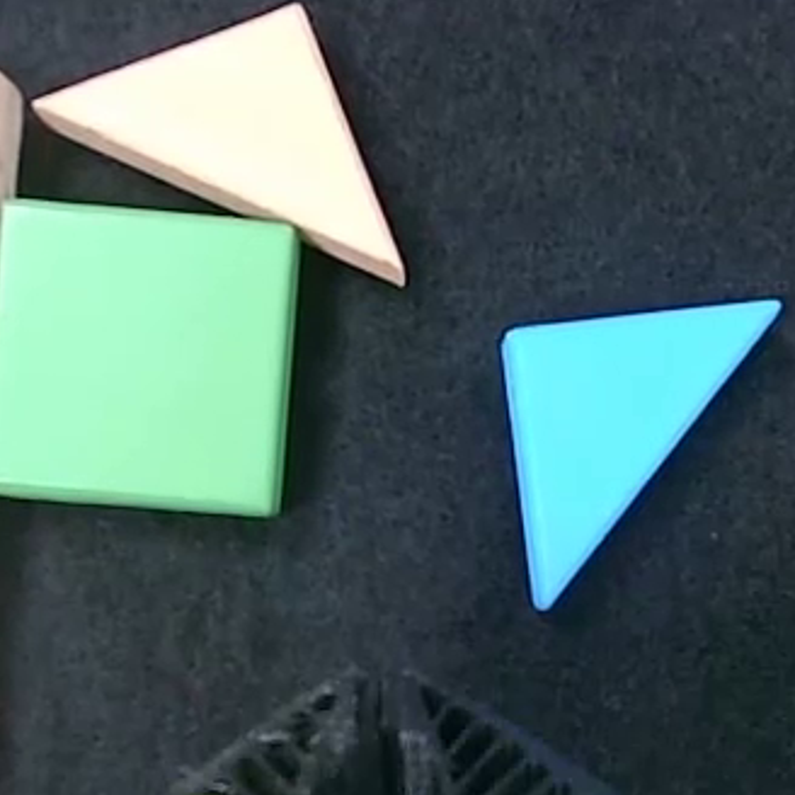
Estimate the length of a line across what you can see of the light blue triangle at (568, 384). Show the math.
Real size: about 2.5 cm
Opposite edges: (504, 334), (664, 459)
Size in pixels = sqrt((664 - 504)^2 + (459 - 334)^2) = 203 px
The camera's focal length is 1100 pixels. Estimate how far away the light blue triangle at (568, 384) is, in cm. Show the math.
Depth = focal length * real size / size in pixels = 1100 * 2.5 / 203 = 13.5 cm
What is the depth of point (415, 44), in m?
0.14
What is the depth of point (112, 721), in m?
0.14
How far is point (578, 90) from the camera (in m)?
0.14
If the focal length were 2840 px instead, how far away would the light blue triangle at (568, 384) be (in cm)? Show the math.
Depth = focal length * real size / size in pixels = 2840 * 2.5 / 203 = 35.0 cm
